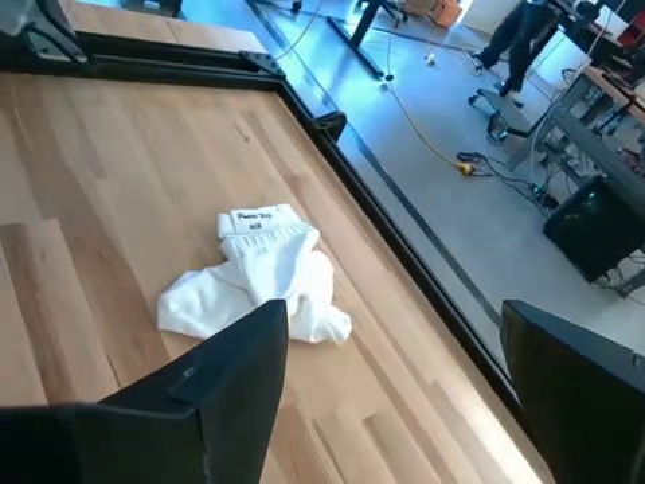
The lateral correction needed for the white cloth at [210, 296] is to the left.
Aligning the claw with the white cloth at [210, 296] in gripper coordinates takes 15.6 cm left and 13.8 cm down.
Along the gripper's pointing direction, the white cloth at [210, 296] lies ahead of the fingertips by 27.3 cm.
